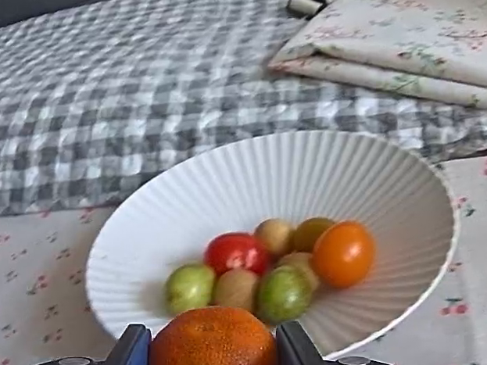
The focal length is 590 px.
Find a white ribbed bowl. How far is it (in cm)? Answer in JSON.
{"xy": [293, 176], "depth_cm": 40.0}
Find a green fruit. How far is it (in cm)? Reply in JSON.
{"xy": [189, 289], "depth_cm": 30.7}
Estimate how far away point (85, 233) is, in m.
0.45
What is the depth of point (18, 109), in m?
0.54
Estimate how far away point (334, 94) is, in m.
0.44
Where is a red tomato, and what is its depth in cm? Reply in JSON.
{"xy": [233, 250], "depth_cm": 33.3}
